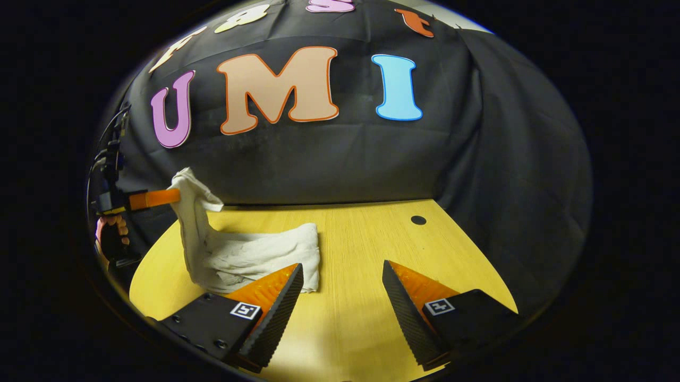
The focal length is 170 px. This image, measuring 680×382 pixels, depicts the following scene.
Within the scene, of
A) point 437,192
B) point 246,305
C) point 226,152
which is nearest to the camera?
point 246,305

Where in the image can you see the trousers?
(249, 254)

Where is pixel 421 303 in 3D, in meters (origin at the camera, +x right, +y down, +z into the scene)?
(0.049, 0.074, 0.075)

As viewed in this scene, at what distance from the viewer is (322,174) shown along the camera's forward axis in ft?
1.770

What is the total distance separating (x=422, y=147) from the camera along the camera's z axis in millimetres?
518

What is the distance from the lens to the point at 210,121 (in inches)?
14.25

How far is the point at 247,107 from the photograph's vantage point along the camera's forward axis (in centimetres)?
37.6

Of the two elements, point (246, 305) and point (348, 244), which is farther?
point (348, 244)

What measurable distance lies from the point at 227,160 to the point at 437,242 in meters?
0.711

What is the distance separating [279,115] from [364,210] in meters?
0.456

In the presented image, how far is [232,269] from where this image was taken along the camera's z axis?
30.4 cm

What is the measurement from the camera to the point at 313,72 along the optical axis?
36.3 cm

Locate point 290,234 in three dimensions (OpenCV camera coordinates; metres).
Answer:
(-0.127, 0.114, 0.416)

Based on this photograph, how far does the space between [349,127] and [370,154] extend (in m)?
0.119

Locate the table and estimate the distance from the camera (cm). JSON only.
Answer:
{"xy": [361, 239], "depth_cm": 46.9}

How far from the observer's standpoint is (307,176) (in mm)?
539

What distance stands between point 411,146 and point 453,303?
0.550 metres

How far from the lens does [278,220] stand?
0.552 metres

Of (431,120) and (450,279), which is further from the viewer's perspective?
(431,120)
